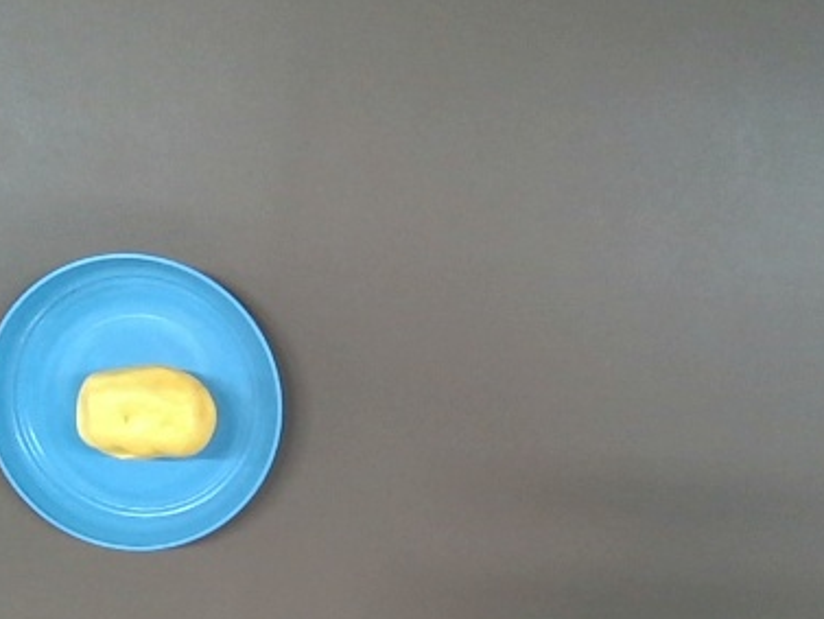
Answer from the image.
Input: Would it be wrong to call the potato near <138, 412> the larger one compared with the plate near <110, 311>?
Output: yes
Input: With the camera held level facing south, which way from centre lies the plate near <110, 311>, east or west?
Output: east
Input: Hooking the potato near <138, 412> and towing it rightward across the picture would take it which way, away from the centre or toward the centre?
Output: toward the centre
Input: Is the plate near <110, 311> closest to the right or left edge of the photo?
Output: left
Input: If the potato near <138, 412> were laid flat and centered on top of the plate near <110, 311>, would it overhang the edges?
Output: no
